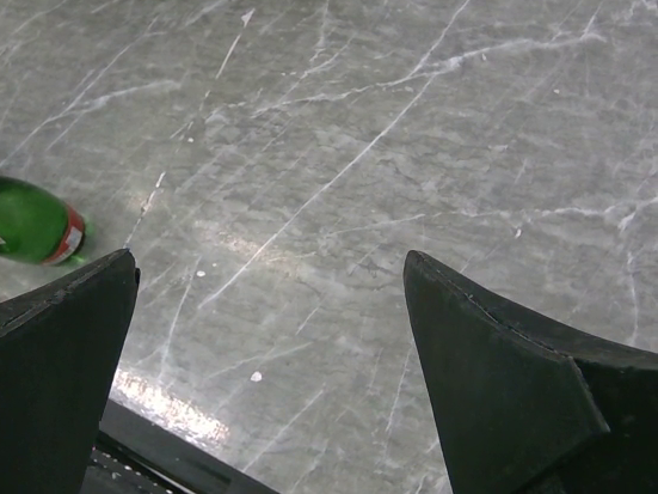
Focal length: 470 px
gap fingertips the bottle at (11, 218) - 12.3 in
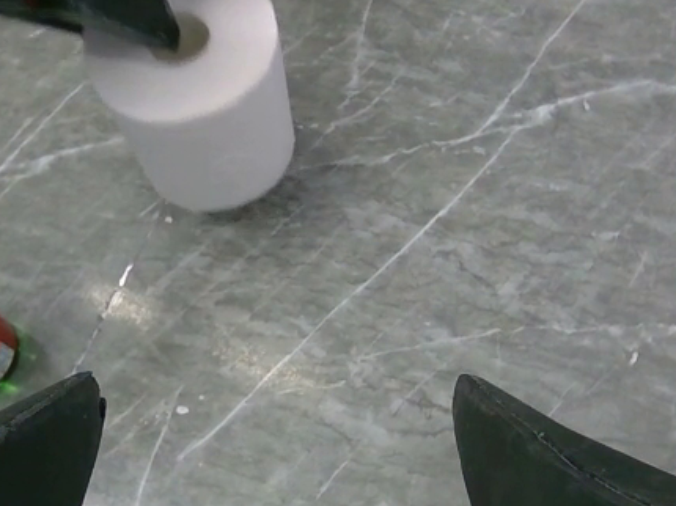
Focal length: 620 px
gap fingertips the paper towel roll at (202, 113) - 8.4 in
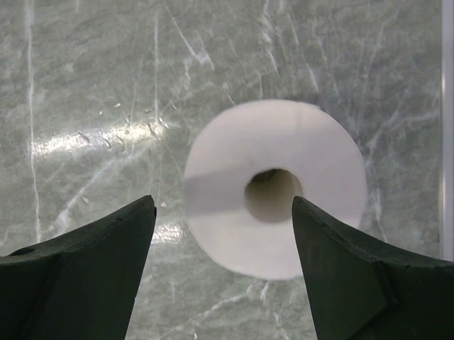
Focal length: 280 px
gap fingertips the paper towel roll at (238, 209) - 0.7 in
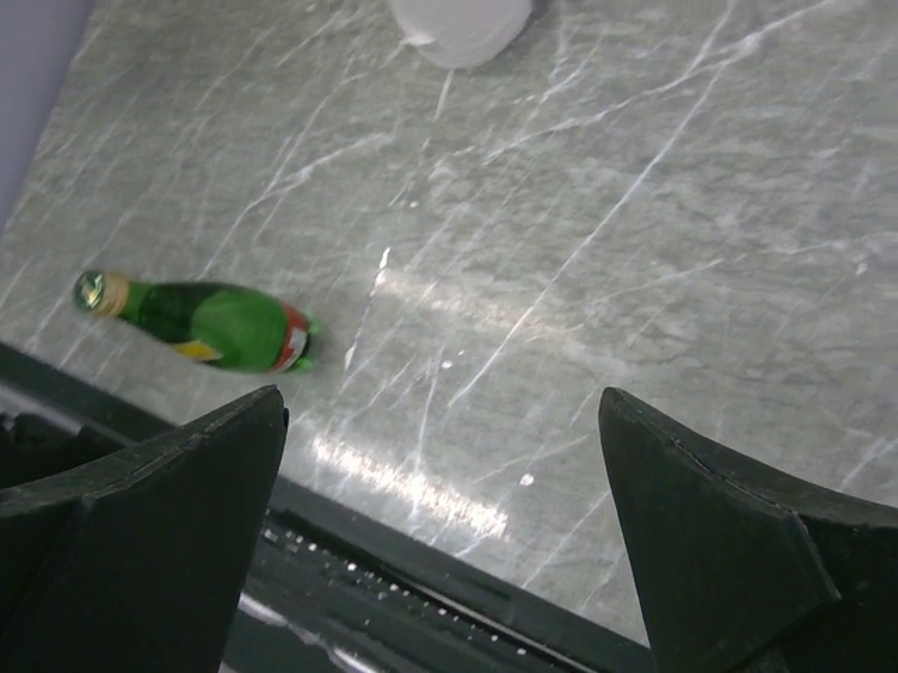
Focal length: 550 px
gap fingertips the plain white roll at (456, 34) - 15.2 in
